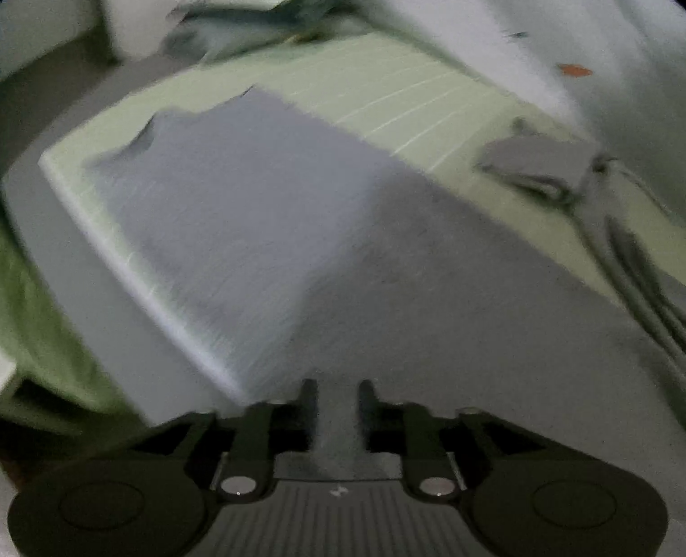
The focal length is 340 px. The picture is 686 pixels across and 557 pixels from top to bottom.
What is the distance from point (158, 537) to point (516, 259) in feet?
0.951

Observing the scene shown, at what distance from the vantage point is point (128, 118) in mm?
318

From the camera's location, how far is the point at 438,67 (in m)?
0.491

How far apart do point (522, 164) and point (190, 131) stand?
360 millimetres

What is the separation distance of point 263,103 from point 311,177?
14.8cm

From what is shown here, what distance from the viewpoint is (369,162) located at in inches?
11.75

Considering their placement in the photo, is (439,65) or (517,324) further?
(439,65)

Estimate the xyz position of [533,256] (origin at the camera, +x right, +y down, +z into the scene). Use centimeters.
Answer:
(16.8, -2.2, 26.3)

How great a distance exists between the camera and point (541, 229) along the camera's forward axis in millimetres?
287

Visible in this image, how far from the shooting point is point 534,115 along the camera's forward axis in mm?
456

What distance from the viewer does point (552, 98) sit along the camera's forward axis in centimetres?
46.0

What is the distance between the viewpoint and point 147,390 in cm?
17.2

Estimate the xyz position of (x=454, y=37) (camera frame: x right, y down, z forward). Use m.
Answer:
(0.206, -0.455, 0.482)

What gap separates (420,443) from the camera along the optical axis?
0.074m

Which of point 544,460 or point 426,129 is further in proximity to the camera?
point 426,129

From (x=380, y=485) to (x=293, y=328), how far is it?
0.490 feet

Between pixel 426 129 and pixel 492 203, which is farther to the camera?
pixel 426 129
